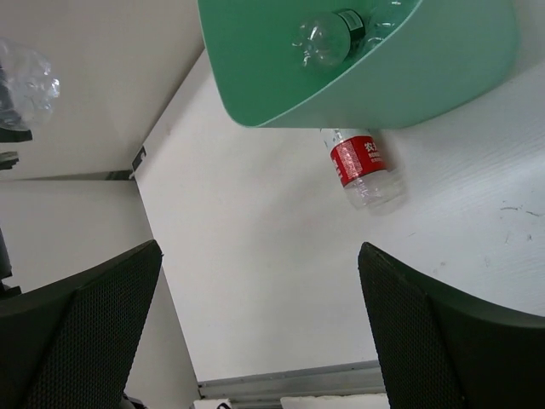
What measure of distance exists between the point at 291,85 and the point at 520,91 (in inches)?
9.60

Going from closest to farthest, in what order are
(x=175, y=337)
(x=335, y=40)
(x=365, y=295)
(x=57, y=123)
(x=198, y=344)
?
(x=365, y=295)
(x=335, y=40)
(x=57, y=123)
(x=198, y=344)
(x=175, y=337)

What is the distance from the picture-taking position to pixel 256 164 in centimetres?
65.7

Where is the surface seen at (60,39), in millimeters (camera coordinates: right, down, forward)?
(-386, -308, 598)

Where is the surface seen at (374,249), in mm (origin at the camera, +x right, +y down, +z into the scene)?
(40, 16, 132)

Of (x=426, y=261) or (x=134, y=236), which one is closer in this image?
(x=426, y=261)

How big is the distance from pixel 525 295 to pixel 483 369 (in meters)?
0.395

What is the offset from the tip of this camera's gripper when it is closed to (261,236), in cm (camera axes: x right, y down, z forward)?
(-1.7, 3.7, 52.2)

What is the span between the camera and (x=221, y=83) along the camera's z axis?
302 millimetres

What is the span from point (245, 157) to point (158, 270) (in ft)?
1.785

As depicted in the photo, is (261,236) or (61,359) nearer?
(61,359)

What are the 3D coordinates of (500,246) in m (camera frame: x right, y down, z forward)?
(0.262, 0.043, 0.379)

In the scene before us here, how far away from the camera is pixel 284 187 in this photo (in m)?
0.610

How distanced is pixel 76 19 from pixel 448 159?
0.642 m

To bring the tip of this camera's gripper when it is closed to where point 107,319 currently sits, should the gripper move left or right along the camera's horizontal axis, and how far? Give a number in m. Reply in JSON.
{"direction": "left", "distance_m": 0.045}

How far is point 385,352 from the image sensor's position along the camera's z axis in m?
0.114

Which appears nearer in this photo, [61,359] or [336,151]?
[61,359]

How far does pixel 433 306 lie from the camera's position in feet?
0.265

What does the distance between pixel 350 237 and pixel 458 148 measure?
199 millimetres

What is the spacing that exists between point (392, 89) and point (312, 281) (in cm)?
39.4

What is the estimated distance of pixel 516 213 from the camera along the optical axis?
36.5 centimetres

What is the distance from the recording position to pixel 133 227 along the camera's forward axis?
1069mm

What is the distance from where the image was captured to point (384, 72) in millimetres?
229

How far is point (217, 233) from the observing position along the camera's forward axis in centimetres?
77.8

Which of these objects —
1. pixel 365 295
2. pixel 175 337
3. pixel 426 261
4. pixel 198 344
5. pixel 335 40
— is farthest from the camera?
pixel 175 337

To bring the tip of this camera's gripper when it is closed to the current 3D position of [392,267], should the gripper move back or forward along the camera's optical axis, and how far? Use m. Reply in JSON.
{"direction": "back", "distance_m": 0.039}

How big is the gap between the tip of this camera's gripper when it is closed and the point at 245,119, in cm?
17.1
